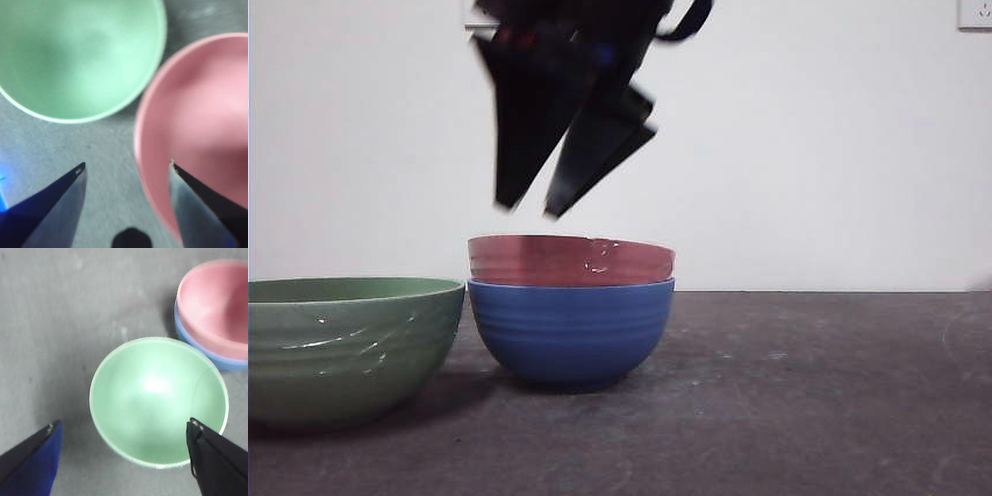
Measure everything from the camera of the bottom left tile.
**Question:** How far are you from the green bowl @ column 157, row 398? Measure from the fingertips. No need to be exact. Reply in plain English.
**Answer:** Distance from the fingertips to the green bowl @ column 157, row 398: 10 inches.

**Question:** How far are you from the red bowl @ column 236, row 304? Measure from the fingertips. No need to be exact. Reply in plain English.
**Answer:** Distance from the fingertips to the red bowl @ column 236, row 304: 14 inches.

